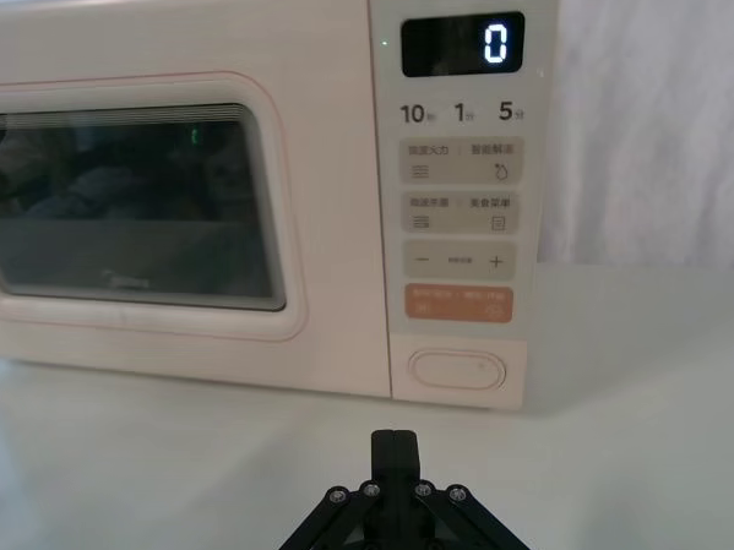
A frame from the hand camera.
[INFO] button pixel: column 456, row 369
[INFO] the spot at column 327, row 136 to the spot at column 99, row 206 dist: 16cm
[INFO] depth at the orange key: 27cm
